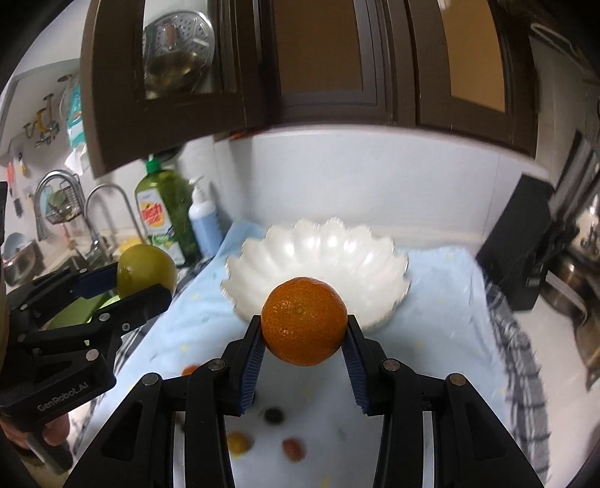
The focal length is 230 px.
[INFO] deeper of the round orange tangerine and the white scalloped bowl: the white scalloped bowl
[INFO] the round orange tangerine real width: 0.039 metres
